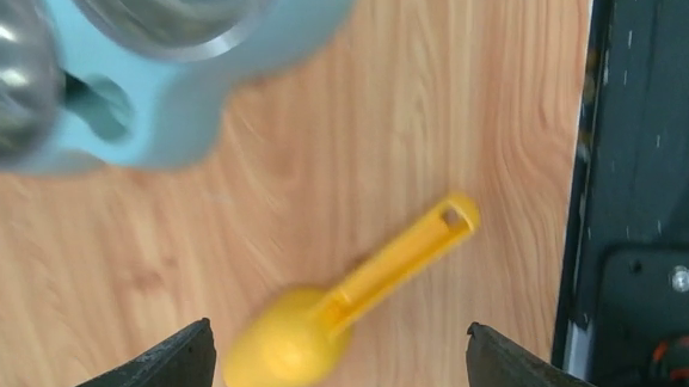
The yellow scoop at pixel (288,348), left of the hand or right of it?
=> left
